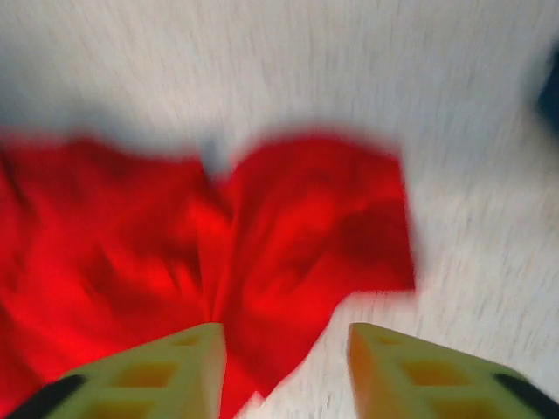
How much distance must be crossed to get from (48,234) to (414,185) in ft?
0.77

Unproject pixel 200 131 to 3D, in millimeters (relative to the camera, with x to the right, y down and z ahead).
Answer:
(-54, -55, 231)

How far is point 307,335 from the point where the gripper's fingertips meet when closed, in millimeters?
103

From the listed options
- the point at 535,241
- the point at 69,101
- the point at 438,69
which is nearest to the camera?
the point at 535,241

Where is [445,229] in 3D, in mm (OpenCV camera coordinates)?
(93, 9, 191)

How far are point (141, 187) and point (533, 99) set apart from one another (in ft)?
0.78

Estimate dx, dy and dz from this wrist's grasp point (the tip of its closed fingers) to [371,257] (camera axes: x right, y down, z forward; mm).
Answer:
(49, -9, 98)

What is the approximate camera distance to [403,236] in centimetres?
19.4

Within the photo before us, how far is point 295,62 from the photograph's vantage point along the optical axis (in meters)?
0.23

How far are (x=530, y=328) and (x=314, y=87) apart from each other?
182 mm

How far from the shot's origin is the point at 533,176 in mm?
186

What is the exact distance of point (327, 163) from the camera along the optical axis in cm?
20.6

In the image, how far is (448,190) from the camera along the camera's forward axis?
194 mm

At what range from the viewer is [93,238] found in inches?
8.52

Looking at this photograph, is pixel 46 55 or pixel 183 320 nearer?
pixel 183 320

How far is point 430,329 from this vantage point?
18.5 centimetres

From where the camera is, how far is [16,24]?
0.922ft

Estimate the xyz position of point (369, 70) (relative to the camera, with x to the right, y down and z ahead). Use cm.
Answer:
(5.5, -9.0, 21.4)

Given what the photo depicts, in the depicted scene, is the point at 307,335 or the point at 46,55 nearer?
the point at 307,335

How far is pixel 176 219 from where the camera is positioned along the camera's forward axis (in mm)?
214

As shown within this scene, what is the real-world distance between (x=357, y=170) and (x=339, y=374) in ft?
0.38

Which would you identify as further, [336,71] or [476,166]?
[336,71]

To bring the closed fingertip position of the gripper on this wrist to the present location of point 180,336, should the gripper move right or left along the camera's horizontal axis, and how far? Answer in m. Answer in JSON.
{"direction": "left", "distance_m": 0.026}

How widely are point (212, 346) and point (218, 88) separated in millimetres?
195

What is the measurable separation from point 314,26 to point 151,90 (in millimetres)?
122

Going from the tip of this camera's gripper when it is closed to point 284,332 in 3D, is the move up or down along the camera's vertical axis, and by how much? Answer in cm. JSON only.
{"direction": "down", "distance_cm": 3.1}

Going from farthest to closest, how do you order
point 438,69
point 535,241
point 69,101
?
point 69,101
point 438,69
point 535,241
